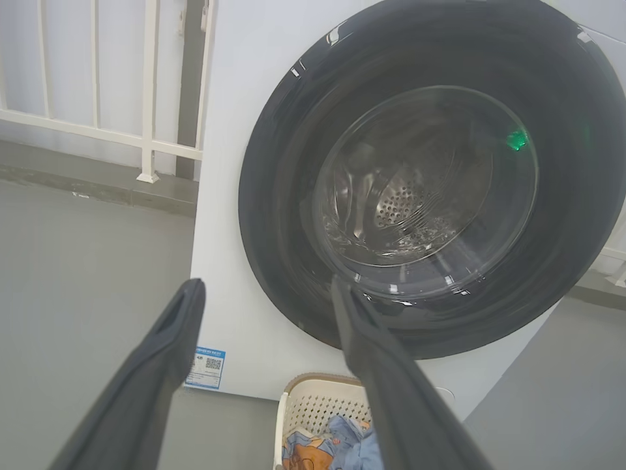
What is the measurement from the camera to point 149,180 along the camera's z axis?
109.4cm

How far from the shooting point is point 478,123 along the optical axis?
39.9 centimetres

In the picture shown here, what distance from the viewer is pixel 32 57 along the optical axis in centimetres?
88.9

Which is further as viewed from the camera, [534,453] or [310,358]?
[534,453]

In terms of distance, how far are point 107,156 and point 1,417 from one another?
937 millimetres

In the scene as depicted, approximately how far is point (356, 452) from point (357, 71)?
0.48 meters

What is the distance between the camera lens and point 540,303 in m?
0.47

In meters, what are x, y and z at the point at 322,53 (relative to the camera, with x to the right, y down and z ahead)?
(0.009, -0.174, 0.309)

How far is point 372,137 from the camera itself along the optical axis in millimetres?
411

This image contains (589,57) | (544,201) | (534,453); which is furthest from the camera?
(534,453)

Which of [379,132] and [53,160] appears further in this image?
[53,160]

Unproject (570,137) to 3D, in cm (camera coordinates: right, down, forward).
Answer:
(28.1, -10.7, 37.6)

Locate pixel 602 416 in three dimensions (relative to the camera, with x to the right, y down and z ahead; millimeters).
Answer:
(691, 434, 828)

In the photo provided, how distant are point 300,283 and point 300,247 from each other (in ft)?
0.17

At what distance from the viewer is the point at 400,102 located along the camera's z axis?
0.38 m

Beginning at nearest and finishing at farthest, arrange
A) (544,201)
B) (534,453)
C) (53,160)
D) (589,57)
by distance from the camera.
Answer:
(589,57) < (544,201) < (534,453) < (53,160)

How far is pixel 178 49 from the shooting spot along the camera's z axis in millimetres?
929

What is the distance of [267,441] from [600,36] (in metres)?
0.71

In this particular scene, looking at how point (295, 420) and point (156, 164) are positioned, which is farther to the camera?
point (156, 164)

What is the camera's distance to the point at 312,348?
53.9 cm

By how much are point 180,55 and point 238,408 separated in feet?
3.19

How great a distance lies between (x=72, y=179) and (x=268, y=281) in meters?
0.98

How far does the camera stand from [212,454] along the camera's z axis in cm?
50.6
